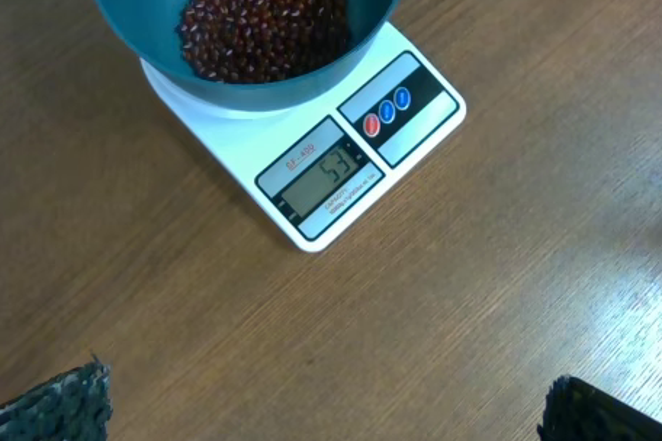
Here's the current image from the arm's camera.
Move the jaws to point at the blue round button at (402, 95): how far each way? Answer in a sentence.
The alignment correction needed for the blue round button at (402, 95) in the end effector's frame is 47 mm right and 14 mm up.
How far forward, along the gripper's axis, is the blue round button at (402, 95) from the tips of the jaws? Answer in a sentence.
The remaining forward travel before the fingers are even with the blue round button at (402, 95) is 260 mm.
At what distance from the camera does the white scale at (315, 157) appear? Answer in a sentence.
The distance between the camera and the white scale comes out to 312 mm.
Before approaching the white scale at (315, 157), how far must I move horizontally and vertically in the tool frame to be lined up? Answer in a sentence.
To center the white scale at (315, 157) on the tool axis, the gripper moves 12 mm left and 21 mm down.
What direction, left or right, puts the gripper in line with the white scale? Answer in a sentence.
The white scale lies to the gripper's left.
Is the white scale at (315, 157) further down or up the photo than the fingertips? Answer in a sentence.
In the photo, the white scale at (315, 157) appears further up.
